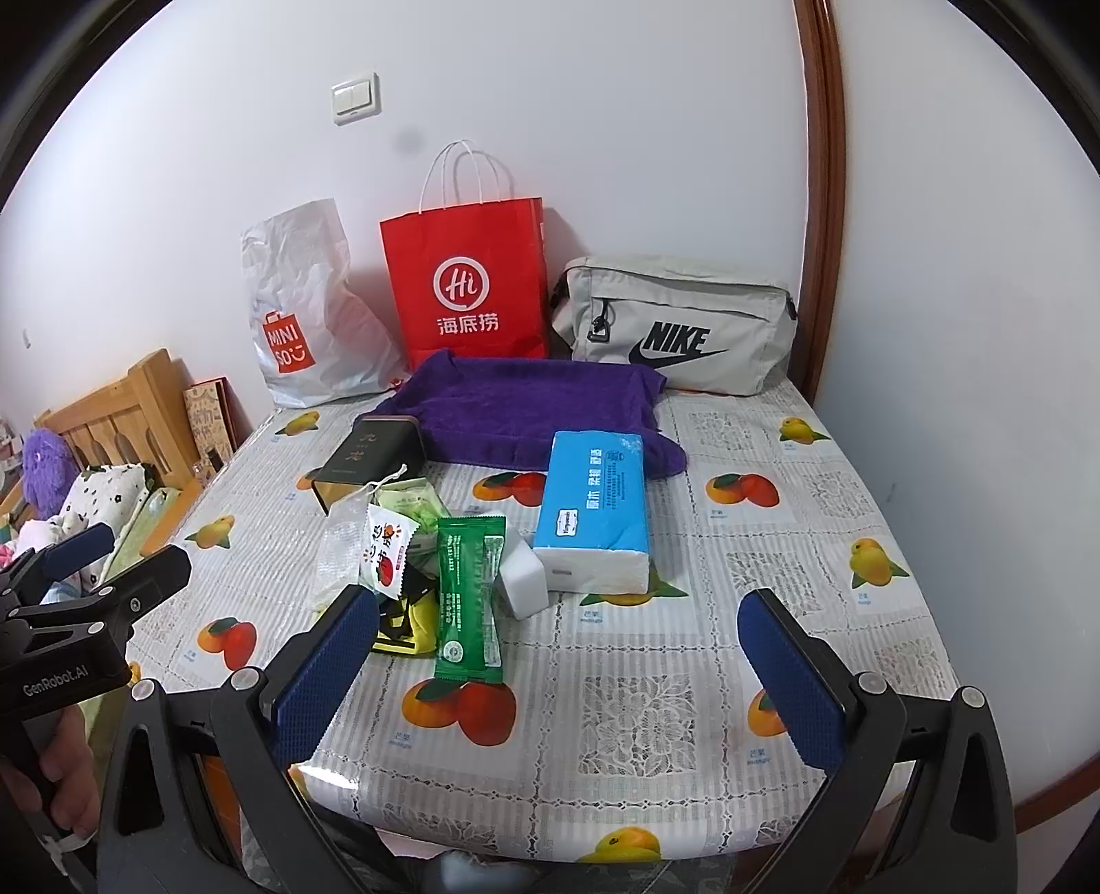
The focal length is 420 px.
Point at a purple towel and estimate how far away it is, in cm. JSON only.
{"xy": [482, 411], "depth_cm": 56.8}
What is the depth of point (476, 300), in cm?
59.2
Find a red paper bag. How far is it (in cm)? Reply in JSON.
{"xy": [467, 268], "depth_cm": 56.0}
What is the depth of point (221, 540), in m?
0.39
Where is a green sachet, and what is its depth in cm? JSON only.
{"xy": [471, 544], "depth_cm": 30.7}
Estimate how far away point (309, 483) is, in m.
0.47
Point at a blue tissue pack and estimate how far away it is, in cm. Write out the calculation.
Pixel: (593, 529)
Endpoints: (540, 512), (645, 512)
Size in pixels = 645 - 540 = 105 px
Actual size: about 8.5 cm
Depth = focal length * actual size / size in pixels = 420 * 8.5 / 105 = 34.0 cm
